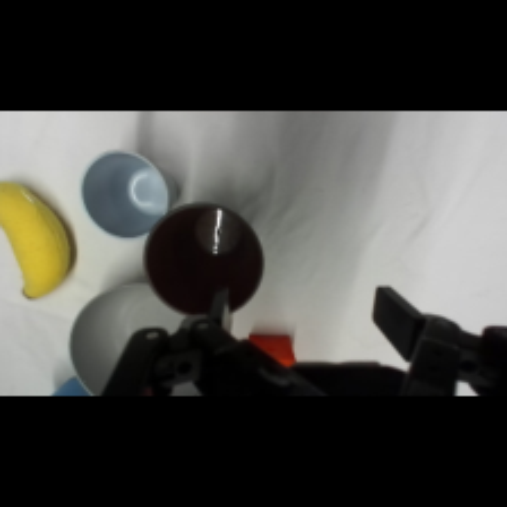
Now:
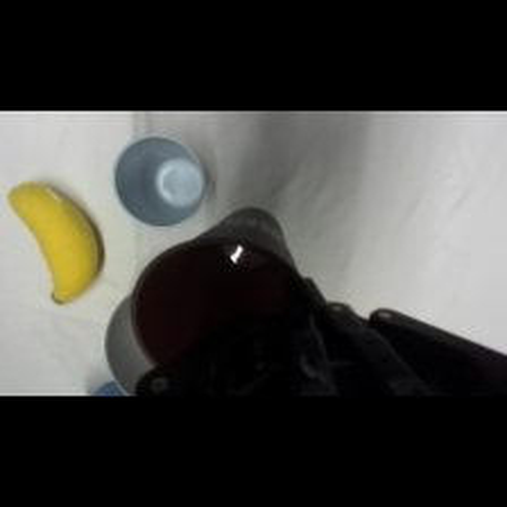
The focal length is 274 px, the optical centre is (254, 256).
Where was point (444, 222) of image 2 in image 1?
[403, 246]
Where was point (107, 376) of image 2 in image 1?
[71, 372]
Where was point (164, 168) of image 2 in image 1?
[135, 177]
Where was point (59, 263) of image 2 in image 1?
[29, 262]
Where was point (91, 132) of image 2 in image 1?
[67, 136]
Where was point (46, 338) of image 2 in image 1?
[16, 330]
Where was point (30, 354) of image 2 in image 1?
[0, 344]
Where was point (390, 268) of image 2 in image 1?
[350, 285]
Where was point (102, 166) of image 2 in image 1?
[77, 170]
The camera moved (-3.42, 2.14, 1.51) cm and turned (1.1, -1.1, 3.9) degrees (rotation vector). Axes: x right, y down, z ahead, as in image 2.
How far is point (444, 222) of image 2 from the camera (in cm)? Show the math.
In image 1: (403, 246)
Lens distortion: small
Corrected for the turn = (403, 246) rotated by (-1.1, 1.1, -3.9) degrees = (409, 241)
Shift in x = 409 − 444 = -35 px
Pixels from centre = 409 − 254 = 155 px
Depth = (focal length × move right − pixels from centre × move ahead) ÷ shift = (274 × (-3.42) − 155 × 1.51) ÷ (-35) = (-937.08 − 234.05) ÷ (-35) = -1171.13 ÷ (-35) = 33.5 cm
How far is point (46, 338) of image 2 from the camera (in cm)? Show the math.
In image 1: (16, 330)
Lens distortion: small
Corrected for the turn = (16, 330) rotated by (-1.1, 1.1, -3.9) degrees = (29, 350)
Shift in x = 29 − 46 = -17 px
Pixels from centre = 29 − 254 = -225 px
Depth = (focal length × move right − pixels from centre × move ahead) ÷ shift = (274 × (-3.42) − (-225) × 1.51) ÷ (-17) = (-937.08 − (-339.75)) ÷ (-17) = -597.33 ÷ (-17) = 35.1 cm
